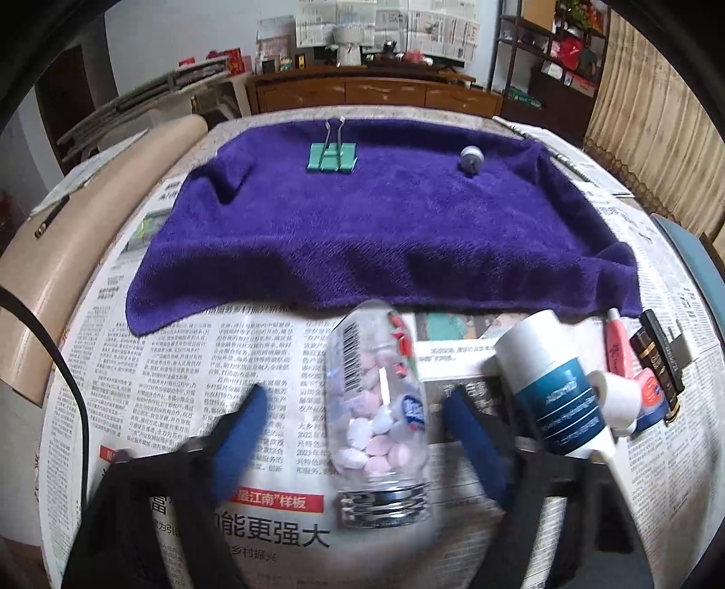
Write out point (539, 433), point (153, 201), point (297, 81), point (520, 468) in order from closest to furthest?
point (520, 468)
point (539, 433)
point (153, 201)
point (297, 81)

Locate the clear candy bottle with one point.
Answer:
(379,408)

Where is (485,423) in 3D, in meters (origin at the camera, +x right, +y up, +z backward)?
(0.042, -0.036, -0.080)

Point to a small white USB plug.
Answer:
(686, 349)

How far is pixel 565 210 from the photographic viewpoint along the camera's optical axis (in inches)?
7.50

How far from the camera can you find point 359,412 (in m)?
0.087

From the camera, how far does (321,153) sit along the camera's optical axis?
21.4 centimetres

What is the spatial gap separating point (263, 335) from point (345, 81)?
196.5 centimetres

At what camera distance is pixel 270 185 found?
0.211m

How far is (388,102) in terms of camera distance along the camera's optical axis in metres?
1.482

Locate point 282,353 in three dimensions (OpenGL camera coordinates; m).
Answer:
(-0.036, -0.018, -0.129)

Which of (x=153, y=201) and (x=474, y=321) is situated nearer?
(x=474, y=321)

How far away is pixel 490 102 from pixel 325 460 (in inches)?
90.29

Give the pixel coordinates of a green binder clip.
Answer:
[332, 156]

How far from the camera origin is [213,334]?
135 millimetres

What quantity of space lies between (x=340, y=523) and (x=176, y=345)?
122 millimetres

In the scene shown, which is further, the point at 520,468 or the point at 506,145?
the point at 506,145

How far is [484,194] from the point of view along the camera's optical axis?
20.4cm

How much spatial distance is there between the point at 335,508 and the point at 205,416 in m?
0.072

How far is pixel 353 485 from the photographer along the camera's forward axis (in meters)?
0.076

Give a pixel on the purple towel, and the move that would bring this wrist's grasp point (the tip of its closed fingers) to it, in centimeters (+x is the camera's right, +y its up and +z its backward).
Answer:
[385,227], offset (1.8, 9.2, -4.4)
